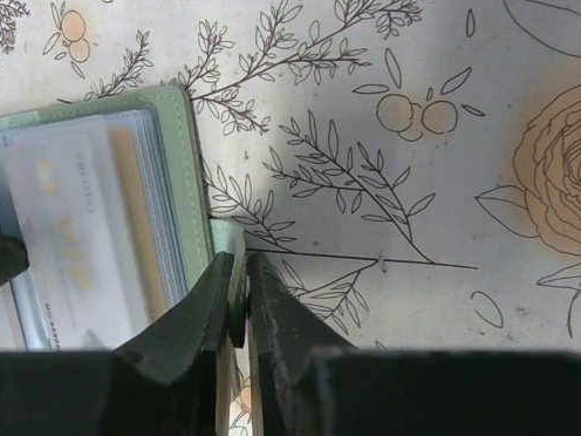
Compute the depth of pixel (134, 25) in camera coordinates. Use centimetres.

14.6 cm.

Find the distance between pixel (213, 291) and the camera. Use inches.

4.3 in.

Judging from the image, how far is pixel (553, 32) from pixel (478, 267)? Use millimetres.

56 mm.

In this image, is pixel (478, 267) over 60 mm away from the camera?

Yes.

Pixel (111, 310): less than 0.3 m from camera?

Yes.

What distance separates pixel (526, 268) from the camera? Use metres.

0.126 m.

